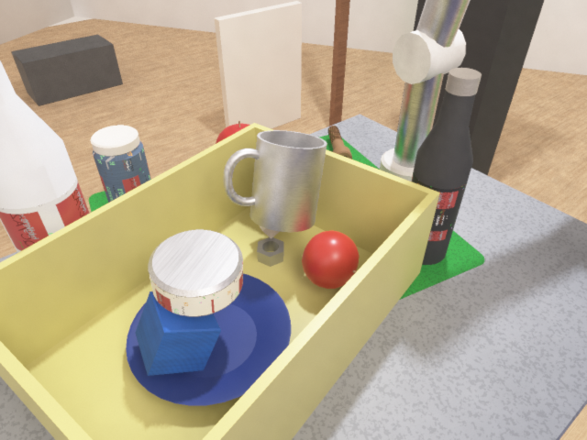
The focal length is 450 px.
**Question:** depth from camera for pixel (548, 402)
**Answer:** 416 mm

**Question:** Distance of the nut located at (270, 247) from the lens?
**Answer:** 568 mm

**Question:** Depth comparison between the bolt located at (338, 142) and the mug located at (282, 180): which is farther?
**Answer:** The bolt

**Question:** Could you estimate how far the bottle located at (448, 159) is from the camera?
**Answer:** 465 mm

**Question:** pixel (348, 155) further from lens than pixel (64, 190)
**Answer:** Yes

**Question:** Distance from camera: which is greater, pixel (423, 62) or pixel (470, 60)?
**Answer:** Pixel (470, 60)

